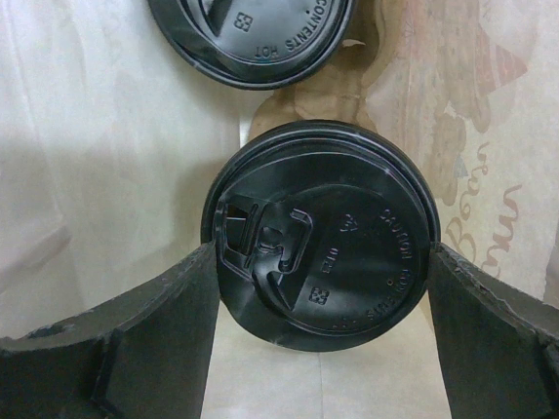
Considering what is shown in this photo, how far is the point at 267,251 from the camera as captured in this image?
0.145 metres

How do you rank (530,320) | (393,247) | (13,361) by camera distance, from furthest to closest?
(393,247) → (530,320) → (13,361)

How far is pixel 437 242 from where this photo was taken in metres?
0.139

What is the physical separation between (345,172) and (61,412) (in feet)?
0.329

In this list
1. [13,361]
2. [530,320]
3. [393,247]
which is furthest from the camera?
[393,247]

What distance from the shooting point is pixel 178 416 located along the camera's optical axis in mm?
105

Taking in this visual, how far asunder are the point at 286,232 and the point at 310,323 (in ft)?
0.113

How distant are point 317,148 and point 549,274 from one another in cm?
10.7

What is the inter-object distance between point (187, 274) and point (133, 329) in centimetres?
3.2

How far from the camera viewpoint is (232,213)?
0.469ft

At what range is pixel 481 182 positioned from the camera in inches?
7.12

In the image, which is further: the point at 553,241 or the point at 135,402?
the point at 553,241

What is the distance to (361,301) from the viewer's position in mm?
149

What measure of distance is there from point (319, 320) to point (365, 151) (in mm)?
62

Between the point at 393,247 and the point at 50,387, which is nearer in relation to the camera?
the point at 50,387

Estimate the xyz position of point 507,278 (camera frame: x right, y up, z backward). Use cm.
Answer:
(9.9, -3.0, -17.3)

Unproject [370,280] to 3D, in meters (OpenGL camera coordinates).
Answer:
(0.032, -0.025, -0.146)

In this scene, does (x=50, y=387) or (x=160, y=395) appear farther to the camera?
(x=160, y=395)

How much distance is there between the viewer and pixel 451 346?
0.113 meters

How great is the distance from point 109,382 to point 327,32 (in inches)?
6.21

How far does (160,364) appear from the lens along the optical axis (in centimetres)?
9.5

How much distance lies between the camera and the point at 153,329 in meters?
0.091

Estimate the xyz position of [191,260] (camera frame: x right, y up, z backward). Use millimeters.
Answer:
(-25, -15, -126)
